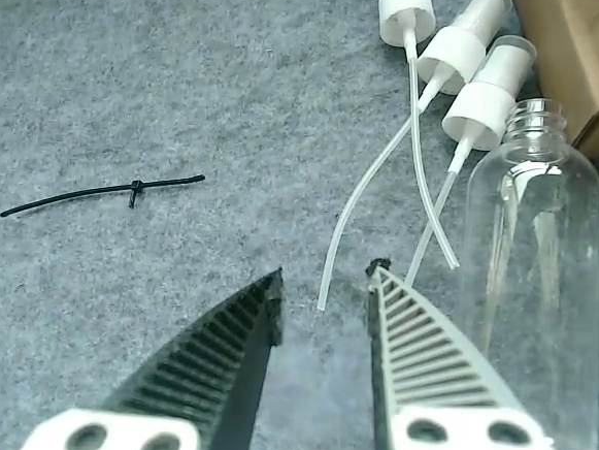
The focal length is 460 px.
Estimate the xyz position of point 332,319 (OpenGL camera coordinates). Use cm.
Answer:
(1.3, -3.8, -18.7)

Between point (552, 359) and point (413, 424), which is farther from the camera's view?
point (552, 359)

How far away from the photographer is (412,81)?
20.2cm

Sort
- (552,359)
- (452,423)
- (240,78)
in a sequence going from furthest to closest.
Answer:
(240,78) > (552,359) > (452,423)

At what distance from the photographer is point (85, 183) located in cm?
23.3

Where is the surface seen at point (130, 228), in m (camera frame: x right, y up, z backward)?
(-0.080, -0.002, -0.221)

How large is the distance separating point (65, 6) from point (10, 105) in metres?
0.066

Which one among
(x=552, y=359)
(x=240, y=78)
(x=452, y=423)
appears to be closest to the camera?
(x=452, y=423)

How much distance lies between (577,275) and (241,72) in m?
0.169

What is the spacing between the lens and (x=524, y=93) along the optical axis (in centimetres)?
19.1

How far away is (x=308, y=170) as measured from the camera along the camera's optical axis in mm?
206

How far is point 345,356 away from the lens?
7.19 inches

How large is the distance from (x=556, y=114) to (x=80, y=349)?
21.4 cm

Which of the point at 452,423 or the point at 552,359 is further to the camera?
the point at 552,359

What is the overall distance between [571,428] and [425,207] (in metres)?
0.091

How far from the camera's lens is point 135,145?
232 millimetres

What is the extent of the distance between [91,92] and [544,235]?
22.8 centimetres

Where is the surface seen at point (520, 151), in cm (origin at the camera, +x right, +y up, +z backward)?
(7.7, 2.6, -16.2)

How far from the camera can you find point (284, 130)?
0.214 metres

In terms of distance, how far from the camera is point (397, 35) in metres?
0.202

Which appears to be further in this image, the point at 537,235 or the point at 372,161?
the point at 372,161

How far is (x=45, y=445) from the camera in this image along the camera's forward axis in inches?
2.86
